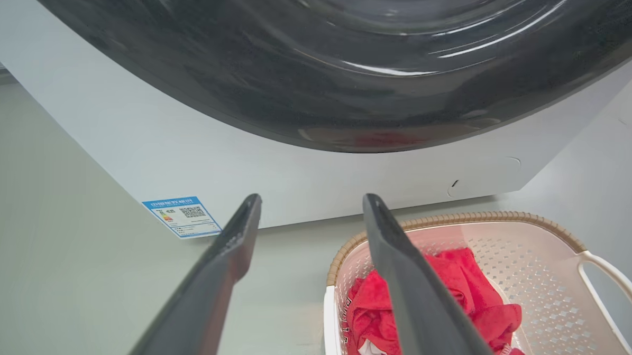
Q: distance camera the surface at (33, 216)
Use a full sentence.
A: The photo places the surface at (33, 216) at a depth of 20.2 inches.
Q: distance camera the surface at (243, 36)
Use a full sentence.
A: The photo places the surface at (243, 36) at a depth of 6.7 inches.
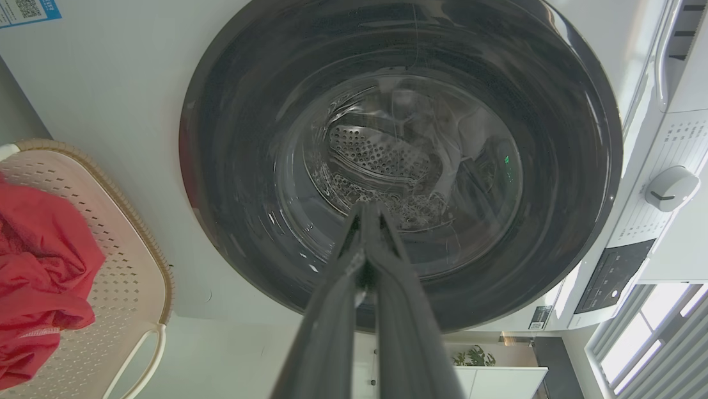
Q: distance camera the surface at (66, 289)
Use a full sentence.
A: The photo places the surface at (66, 289) at a depth of 13.0 inches.
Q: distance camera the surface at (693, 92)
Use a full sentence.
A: The photo places the surface at (693, 92) at a depth of 10.6 inches.
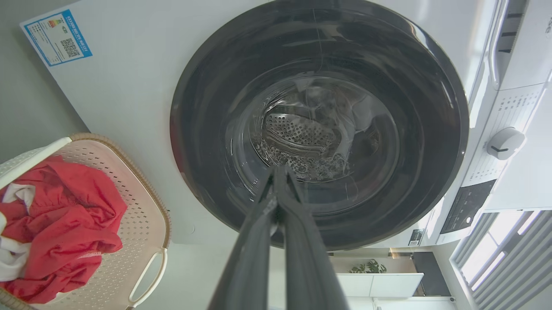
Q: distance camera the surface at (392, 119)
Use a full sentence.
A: The photo places the surface at (392, 119) at a depth of 12.1 inches.
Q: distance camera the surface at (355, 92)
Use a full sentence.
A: The photo places the surface at (355, 92) at a depth of 11.8 inches.
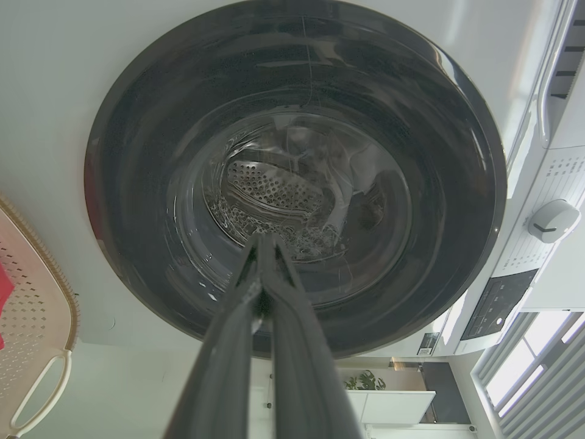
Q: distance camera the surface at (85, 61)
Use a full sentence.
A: The photo places the surface at (85, 61) at a depth of 10.7 inches.
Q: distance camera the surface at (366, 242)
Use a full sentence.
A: The photo places the surface at (366, 242) at a depth of 15.5 inches.
